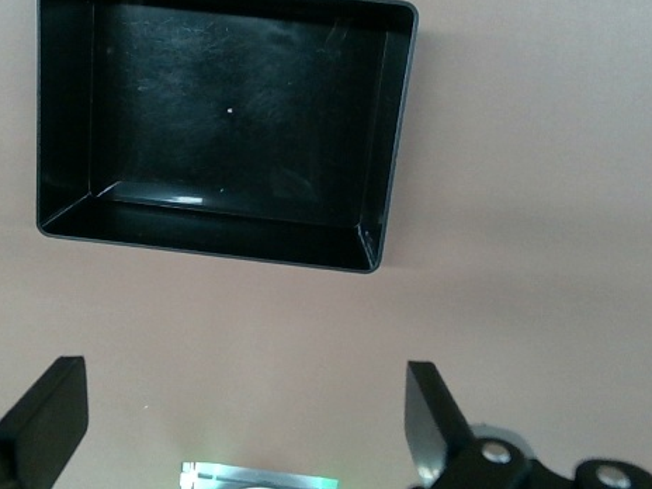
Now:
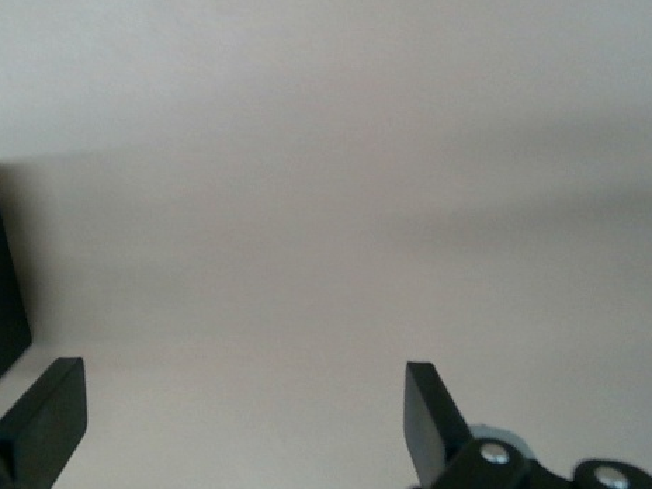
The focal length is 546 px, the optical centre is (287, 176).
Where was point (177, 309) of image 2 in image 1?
out of view
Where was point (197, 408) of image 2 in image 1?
out of view
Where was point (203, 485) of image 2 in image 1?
out of view
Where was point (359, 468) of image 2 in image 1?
[116, 346]
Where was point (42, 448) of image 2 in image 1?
on the gripper
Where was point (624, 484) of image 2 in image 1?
on the gripper
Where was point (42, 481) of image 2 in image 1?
on the gripper
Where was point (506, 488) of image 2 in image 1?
on the gripper
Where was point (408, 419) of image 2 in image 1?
on the gripper
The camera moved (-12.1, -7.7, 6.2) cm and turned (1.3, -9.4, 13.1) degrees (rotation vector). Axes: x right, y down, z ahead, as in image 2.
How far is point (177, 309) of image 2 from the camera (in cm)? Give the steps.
In image 1: out of view, so can't triangulate
Depth: about 58.2 cm
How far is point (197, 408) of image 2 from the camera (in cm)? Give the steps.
In image 1: out of view, so can't triangulate
Depth: about 60.5 cm
